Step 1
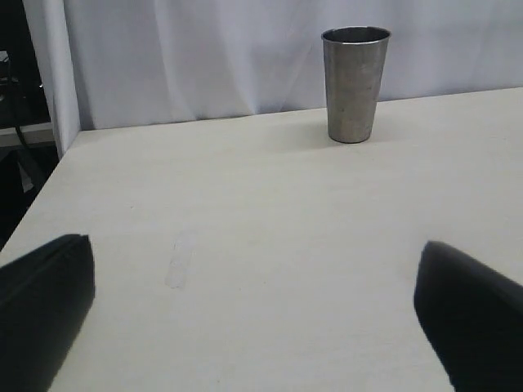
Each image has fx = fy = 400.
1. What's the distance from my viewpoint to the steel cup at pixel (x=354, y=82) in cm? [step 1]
51.2 centimeters
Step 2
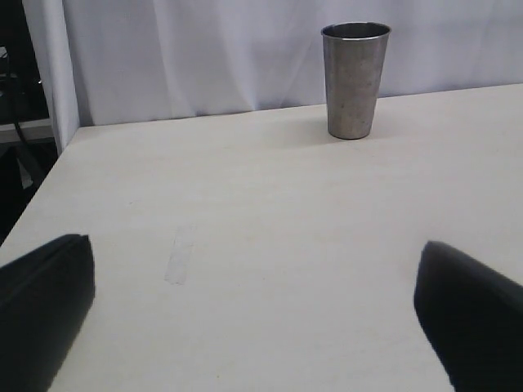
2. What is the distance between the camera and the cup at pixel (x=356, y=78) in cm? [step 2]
50.9 centimeters
